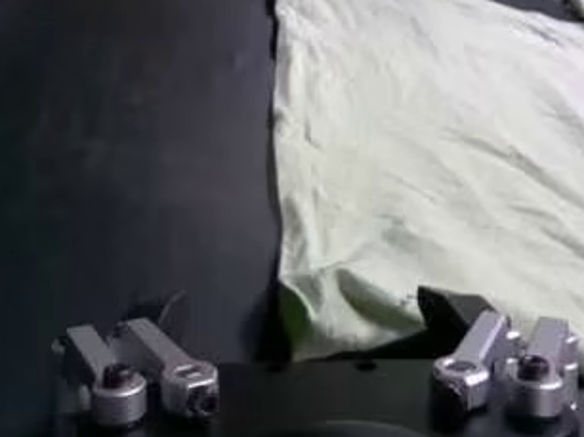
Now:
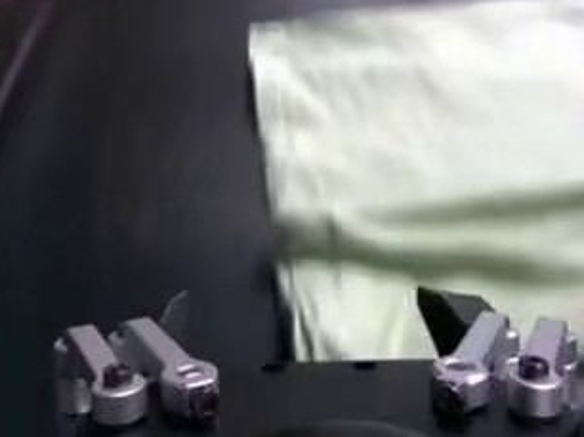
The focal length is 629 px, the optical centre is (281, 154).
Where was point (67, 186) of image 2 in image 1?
[7, 80]
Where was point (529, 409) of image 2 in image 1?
on the gripper
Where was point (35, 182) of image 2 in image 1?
out of view
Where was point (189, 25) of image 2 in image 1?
out of view
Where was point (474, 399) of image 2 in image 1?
on the gripper
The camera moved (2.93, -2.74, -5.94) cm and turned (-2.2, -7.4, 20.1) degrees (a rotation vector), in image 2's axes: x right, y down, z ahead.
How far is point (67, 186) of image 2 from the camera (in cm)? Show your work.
Same point in image 1: (7, 80)
Lens distortion: small
Corrected for the turn = (7, 80) rotated by (2.2, 7.4, -20.1) degrees = (85, 141)
Disparity in y = 141 - 186 = -45 px
Pixels from centre = 141 - 154 = -13 px
Depth = (focal length × move down - pixels from centre × move ahead) / disparity = (629 × (-2.74) - (-13) × (-5.94)) / (-45) = (-1723.46 - 77.22) / (-45) = -1800.68 / (-45) = 40.0 cm
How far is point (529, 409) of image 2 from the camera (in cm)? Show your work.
Same point in image 1: it moves with the camera, so can't triangulate
Depth ≈ 15.4 cm
